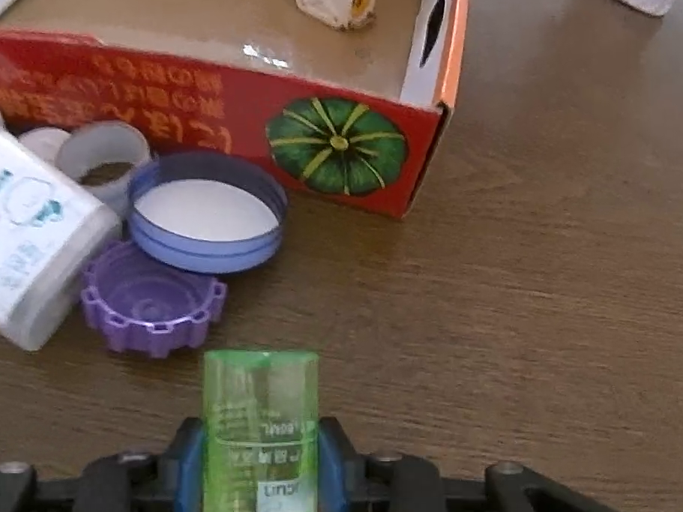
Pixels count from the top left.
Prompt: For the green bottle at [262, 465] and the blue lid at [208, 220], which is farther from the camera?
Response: That's the blue lid.

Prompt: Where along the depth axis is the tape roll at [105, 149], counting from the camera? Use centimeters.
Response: I'd estimate 25.7 centimeters.

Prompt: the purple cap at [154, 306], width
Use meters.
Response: 0.036 meters

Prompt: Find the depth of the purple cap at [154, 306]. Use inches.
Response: Estimated at 8.0 inches.

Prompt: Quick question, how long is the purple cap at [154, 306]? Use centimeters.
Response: Probably 5.2 centimeters.

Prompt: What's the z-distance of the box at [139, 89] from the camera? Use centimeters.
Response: Close to 22.8 centimeters.

